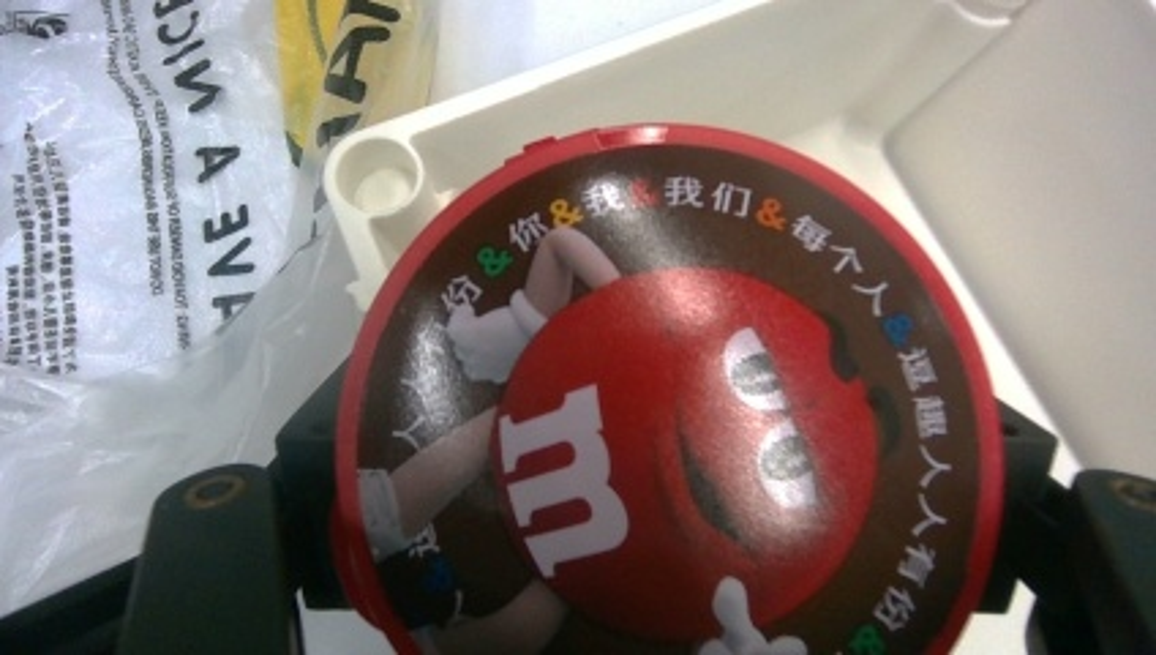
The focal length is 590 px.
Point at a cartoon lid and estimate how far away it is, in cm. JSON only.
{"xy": [672, 448], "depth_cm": 5.2}
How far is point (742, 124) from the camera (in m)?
0.179
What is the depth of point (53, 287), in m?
0.182
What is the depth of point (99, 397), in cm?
15.9
